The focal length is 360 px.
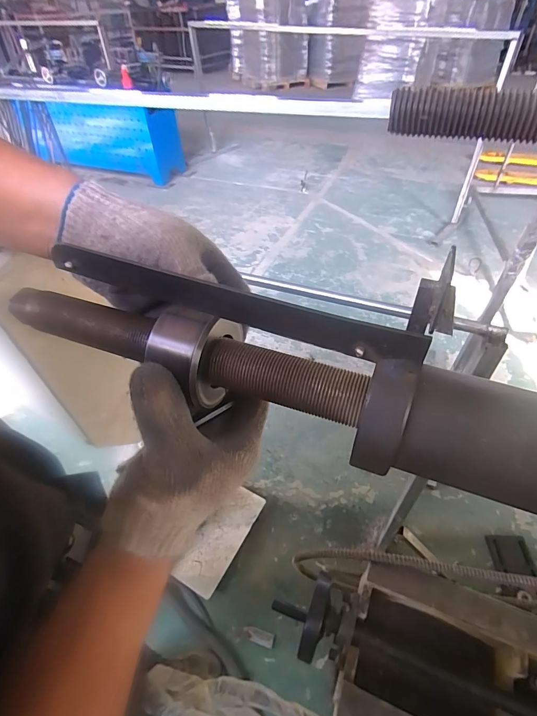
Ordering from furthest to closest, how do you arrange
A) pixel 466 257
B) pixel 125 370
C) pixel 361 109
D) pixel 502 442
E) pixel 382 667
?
pixel 466 257 → pixel 361 109 → pixel 382 667 → pixel 125 370 → pixel 502 442

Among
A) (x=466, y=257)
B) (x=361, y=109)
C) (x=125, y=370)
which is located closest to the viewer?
(x=125, y=370)

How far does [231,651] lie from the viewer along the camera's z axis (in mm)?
1076

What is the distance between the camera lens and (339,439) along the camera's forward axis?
1627 millimetres

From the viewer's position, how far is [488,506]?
1401 mm

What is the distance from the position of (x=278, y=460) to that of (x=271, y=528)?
0.280 metres

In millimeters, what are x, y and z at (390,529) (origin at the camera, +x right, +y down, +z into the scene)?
(358, 508, 1025)

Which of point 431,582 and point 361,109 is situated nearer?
point 431,582

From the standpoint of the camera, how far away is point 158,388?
0.201 m

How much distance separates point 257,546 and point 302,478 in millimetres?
315

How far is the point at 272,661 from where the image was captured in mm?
1051

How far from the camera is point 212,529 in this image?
1276 millimetres

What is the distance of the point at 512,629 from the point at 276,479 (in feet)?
3.117

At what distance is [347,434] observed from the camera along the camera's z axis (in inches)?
65.00

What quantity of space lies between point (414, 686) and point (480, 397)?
0.766m

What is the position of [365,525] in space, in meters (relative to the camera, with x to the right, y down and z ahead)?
(0.368, 0.638, 1.317)

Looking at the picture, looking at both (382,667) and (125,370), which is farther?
(382,667)

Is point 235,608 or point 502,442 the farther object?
point 235,608

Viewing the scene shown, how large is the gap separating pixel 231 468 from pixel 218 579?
1139 mm

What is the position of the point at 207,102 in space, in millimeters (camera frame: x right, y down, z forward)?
(-193, -805, 1182)

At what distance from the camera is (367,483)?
144.1 centimetres

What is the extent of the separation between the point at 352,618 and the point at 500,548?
904 mm

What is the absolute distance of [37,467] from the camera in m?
0.329
